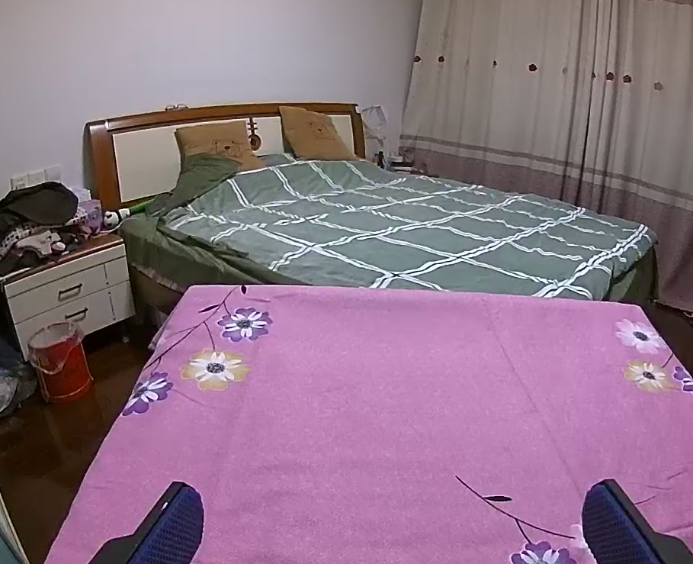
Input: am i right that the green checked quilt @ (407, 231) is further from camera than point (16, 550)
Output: yes
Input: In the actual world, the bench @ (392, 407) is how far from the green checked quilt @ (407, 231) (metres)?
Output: 1.351 metres
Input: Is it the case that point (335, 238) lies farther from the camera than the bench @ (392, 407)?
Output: yes
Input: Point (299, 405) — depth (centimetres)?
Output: 42.1 centimetres, roughly.
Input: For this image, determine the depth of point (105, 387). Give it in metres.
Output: Around 1.759 metres.
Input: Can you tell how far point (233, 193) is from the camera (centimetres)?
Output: I'd estimate 215.9 centimetres.
